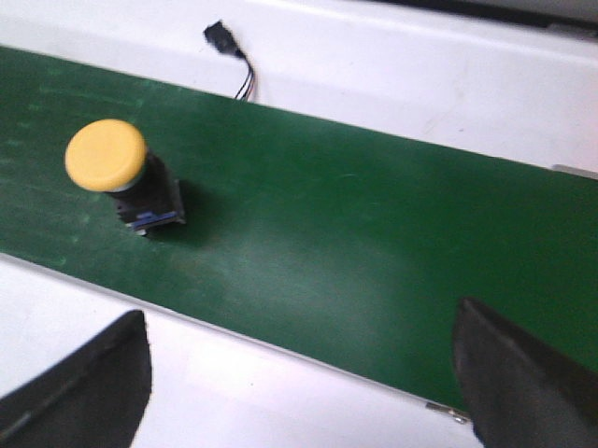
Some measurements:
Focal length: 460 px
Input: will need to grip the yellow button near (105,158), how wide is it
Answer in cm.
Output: 3.7 cm
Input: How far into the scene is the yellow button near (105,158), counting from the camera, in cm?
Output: 21.4 cm
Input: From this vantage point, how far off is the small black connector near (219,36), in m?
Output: 0.392 m
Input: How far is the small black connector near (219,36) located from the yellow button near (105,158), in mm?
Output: 219 mm
